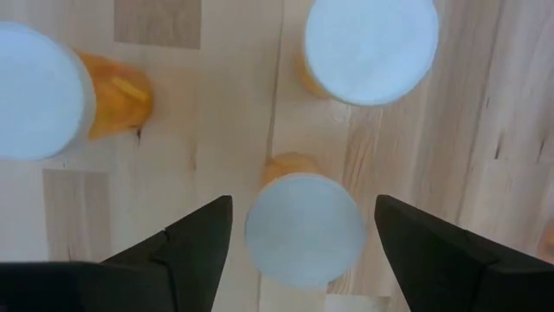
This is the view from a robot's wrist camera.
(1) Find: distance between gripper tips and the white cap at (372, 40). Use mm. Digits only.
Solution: 63
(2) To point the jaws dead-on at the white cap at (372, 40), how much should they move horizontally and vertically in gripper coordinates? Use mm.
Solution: right 21, up 59
